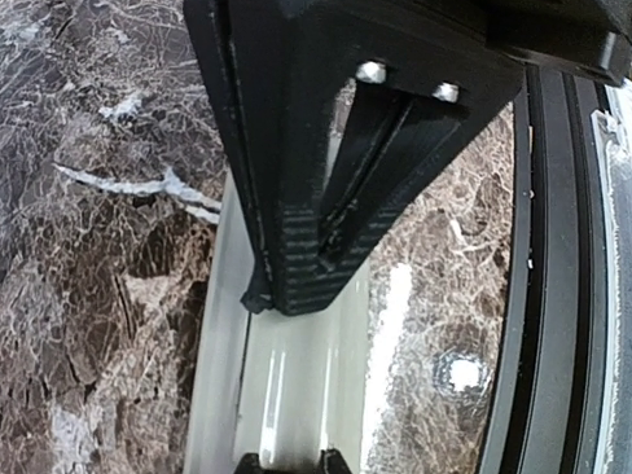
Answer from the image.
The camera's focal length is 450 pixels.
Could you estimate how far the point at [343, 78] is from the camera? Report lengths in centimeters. The depth at the point at [343, 78] is 6.6 centimetres.
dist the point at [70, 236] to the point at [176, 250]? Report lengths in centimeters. Measured in 3D, the distance from the point at [70, 236] to the point at [176, 250] is 3.9 centimetres.
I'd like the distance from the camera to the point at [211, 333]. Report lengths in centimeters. The estimated depth of the point at [211, 333] from the camera is 11.9 centimetres.
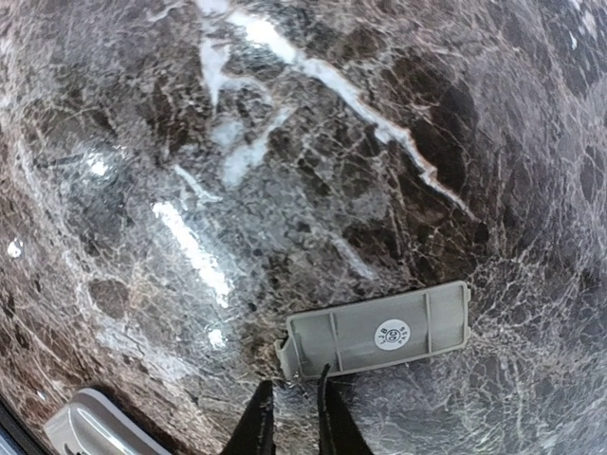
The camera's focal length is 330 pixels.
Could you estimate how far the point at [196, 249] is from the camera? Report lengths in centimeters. The depth at the point at [196, 249] is 9.2 centimetres.
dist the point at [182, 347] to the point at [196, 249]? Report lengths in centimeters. Measured in 3D, the distance from the point at [182, 347] to the point at [196, 249] is 3.5 centimetres.
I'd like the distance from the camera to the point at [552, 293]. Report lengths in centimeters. The estimated depth of the point at [552, 293] from the camera is 9.0 centimetres.
